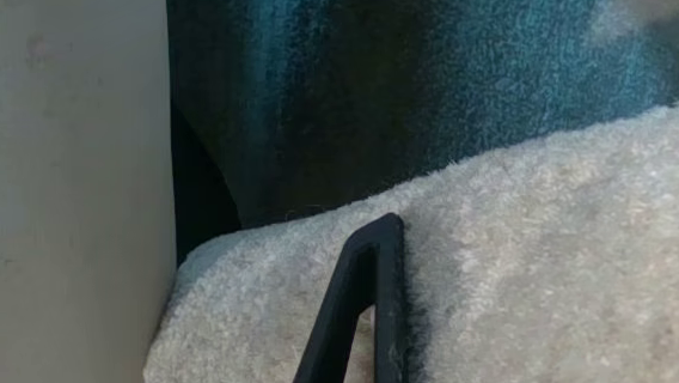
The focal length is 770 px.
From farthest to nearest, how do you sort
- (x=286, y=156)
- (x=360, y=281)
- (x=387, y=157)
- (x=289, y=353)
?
(x=286, y=156) → (x=387, y=157) → (x=289, y=353) → (x=360, y=281)

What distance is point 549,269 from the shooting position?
10.7 centimetres

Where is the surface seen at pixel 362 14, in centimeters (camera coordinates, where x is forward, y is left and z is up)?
(33.8, -1.1, 7.4)

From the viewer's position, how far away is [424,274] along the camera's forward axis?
12.5 centimetres

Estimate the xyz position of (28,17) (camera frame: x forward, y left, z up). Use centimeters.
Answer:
(13.0, 4.9, 2.7)

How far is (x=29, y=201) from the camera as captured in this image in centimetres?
14.4

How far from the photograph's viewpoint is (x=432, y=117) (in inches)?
12.29

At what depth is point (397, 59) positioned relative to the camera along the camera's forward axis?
12.79 inches

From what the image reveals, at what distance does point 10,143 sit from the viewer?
0.136 meters

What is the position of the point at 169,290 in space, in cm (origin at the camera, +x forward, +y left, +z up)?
(19.2, 4.1, -2.5)

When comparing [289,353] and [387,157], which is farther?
[387,157]

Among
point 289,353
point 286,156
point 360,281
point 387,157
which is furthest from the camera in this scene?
point 286,156

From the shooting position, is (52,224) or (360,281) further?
(52,224)

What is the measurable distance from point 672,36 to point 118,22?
13.9 centimetres

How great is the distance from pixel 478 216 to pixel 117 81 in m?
0.078

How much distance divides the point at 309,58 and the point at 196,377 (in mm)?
242

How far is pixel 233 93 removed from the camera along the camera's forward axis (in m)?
0.499

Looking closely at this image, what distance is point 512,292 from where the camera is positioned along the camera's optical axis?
0.110 meters

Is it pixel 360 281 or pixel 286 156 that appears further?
pixel 286 156

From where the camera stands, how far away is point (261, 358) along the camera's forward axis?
155 millimetres

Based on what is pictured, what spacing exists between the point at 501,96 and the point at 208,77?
0.282m
